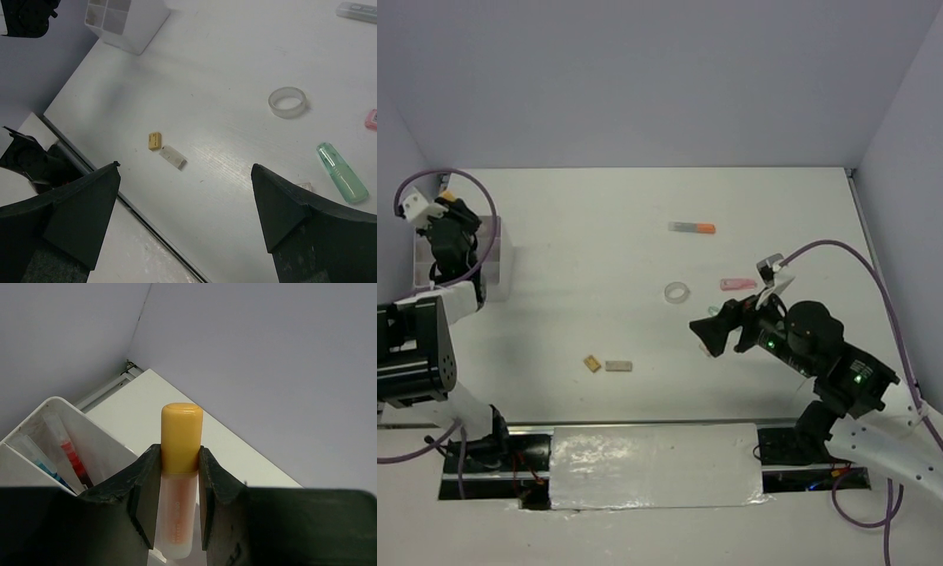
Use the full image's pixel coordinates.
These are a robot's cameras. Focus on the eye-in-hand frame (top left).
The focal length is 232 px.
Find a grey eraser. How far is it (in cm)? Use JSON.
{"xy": [173, 157], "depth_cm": 41.8}
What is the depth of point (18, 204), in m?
0.083
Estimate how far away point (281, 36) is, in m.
0.427
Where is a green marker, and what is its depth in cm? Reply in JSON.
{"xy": [342, 172], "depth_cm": 29.5}
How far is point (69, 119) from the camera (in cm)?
61.1
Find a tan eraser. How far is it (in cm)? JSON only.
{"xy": [155, 141], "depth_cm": 44.8}
